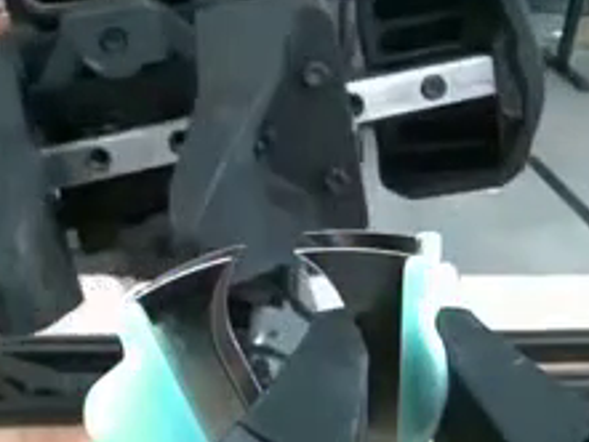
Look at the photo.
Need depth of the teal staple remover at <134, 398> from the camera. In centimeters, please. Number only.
13
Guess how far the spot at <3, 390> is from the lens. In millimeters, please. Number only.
547
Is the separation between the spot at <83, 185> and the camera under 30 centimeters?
yes
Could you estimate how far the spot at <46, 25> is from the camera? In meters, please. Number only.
0.20
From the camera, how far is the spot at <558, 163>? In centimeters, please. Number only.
340
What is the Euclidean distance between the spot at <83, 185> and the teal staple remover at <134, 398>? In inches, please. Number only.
3
